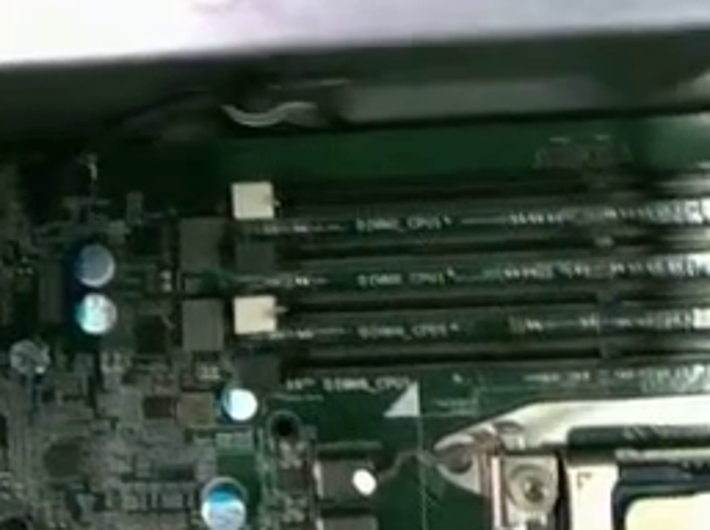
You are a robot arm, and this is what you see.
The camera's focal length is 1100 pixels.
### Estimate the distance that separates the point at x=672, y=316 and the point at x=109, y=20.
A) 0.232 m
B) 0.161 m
B) 0.161 m

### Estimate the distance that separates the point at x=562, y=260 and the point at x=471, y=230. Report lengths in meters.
0.017 m

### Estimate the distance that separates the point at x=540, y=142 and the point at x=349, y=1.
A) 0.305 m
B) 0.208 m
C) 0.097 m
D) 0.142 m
D) 0.142 m

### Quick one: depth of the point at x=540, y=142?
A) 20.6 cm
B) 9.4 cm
A) 20.6 cm

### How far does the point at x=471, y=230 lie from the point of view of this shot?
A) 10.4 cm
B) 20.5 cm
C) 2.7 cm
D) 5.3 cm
B) 20.5 cm

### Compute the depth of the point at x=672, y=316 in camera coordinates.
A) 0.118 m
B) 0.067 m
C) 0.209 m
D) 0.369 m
C) 0.209 m

